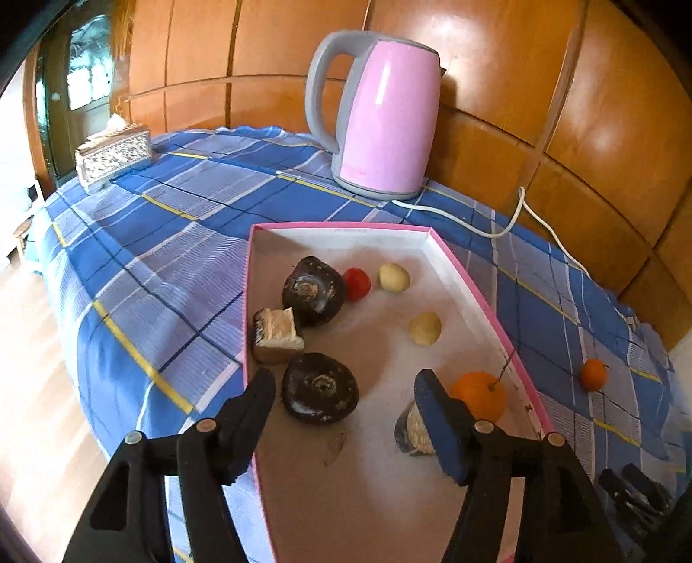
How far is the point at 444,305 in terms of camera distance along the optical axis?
0.765ft

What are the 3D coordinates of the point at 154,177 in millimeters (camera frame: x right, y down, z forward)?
(-345, -226, 354)

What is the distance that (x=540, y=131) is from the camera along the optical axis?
311mm

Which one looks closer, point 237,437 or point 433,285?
point 237,437

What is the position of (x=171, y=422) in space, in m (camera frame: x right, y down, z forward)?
(-0.110, 0.077, 0.132)

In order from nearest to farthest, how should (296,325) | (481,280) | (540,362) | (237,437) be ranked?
(237,437) < (296,325) < (540,362) < (481,280)

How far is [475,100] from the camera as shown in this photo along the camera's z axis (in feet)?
1.11

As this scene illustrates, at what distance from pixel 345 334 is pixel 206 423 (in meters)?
0.13

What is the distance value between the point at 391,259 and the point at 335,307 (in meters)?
0.11

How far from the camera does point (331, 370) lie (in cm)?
14.8

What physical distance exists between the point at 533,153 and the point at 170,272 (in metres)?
0.59

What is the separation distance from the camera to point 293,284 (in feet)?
0.61

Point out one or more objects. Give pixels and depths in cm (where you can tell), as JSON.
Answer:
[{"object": "wooden wall panels", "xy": [606, 108]}, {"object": "shallow pink-rimmed cardboard tray", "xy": [472, 288], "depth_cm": 21.8}, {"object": "small red fruit", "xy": [357, 283], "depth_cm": 20.8}, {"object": "grey handle", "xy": [314, 94], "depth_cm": 25.7}, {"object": "pale navel", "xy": [320, 392], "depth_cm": 14.0}, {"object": "silver patterned tissue box", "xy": [115, 156]}]

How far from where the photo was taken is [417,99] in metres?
0.26

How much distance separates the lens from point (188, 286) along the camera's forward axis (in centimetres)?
20.2

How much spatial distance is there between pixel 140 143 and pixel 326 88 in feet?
1.33

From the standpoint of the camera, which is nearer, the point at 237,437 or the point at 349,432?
the point at 237,437

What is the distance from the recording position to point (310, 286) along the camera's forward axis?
18.3cm
